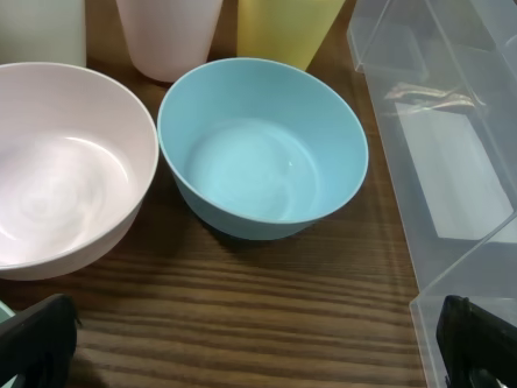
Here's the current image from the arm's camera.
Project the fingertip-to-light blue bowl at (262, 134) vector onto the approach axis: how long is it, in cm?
About 18 centimetres.
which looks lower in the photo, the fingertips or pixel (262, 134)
The fingertips.
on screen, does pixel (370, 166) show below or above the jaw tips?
Above.
